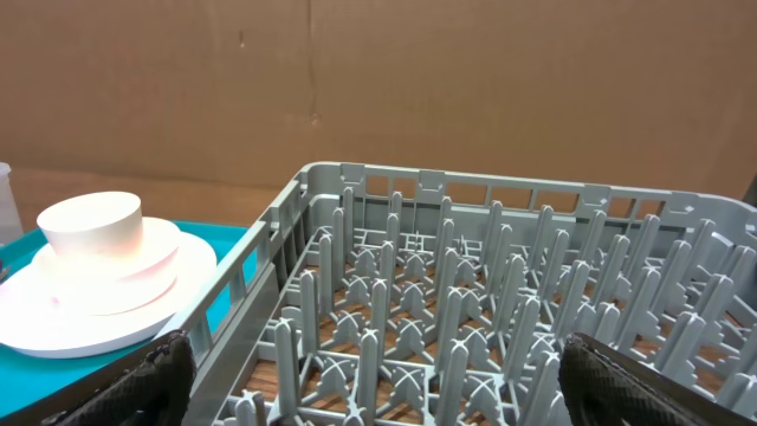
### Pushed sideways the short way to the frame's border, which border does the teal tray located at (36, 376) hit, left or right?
Left

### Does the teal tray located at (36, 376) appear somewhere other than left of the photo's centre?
No

